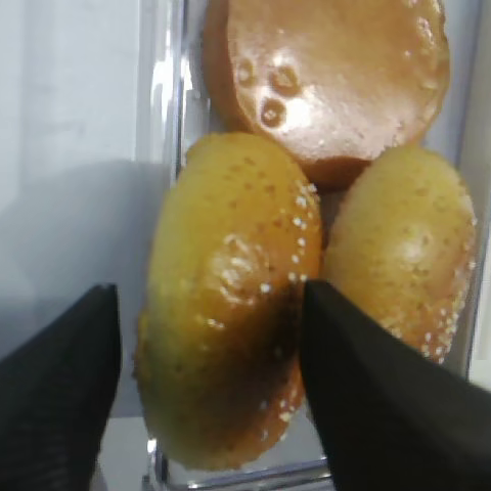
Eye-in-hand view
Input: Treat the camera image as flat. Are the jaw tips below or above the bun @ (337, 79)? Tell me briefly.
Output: The jaw tips appear below the bun @ (337, 79) in the camera image.
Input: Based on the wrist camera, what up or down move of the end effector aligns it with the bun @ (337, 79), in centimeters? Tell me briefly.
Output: 5.3 centimetres up in the wrist view.
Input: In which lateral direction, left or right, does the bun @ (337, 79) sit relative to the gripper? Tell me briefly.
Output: The bun @ (337, 79)? right.
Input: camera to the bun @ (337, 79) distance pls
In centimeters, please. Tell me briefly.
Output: It's roughly 17.1 centimetres from the lens.
